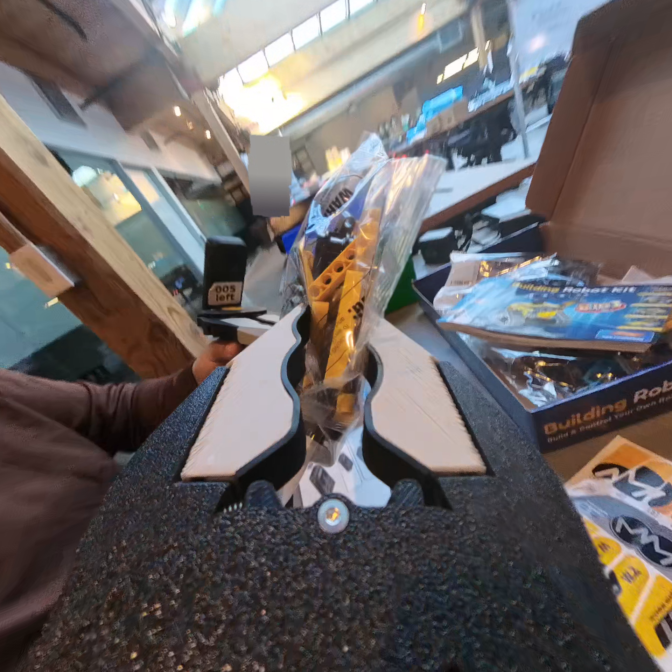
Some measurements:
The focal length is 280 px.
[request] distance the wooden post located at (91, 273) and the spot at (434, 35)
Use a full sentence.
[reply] The spot at (434, 35) lies at a distance from the wooden post located at (91, 273) of about 6.142 metres.
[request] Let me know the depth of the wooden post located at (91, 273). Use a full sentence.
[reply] The wooden post located at (91, 273) is at a depth of 0.745 metres.
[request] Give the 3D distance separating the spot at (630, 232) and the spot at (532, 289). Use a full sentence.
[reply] The direct distance between the spot at (630, 232) and the spot at (532, 289) works out to 0.127 metres.
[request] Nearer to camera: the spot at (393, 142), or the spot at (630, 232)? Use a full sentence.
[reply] From the camera's viewpoint, the closer of the spot at (393, 142) and the spot at (630, 232) is the spot at (630, 232).
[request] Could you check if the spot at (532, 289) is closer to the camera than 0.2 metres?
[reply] No.
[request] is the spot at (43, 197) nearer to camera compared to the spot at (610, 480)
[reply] No.
